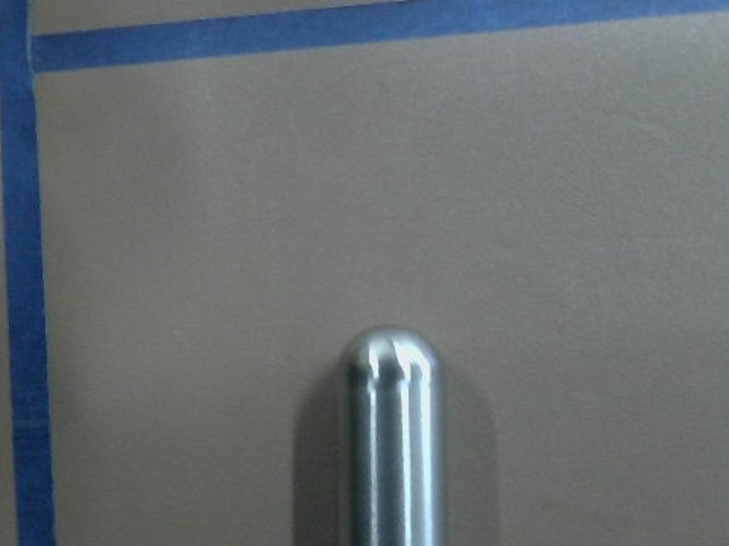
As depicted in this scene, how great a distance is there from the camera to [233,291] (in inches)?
6.85

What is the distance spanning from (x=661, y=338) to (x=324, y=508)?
3.56 inches

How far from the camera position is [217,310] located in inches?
6.84

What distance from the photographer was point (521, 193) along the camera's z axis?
174 millimetres

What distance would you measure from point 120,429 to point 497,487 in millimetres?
93

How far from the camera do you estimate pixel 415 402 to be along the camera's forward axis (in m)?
0.163

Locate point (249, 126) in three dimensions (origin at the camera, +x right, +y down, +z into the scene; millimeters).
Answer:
(-29, -37, 177)

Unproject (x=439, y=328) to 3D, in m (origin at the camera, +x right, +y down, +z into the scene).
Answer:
(0.018, 0.013, 0.172)

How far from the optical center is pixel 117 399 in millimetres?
173

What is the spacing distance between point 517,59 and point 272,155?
6.5cm

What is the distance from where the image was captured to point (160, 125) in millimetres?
178

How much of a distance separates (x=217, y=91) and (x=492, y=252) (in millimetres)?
79

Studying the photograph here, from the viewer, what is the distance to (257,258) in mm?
174

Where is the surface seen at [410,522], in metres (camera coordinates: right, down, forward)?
(0.010, 0.056, 0.158)

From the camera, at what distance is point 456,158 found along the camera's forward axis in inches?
6.88

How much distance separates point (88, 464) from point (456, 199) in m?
0.112

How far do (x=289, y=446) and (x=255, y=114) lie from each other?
8.3 centimetres

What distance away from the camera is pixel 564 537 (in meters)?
0.167
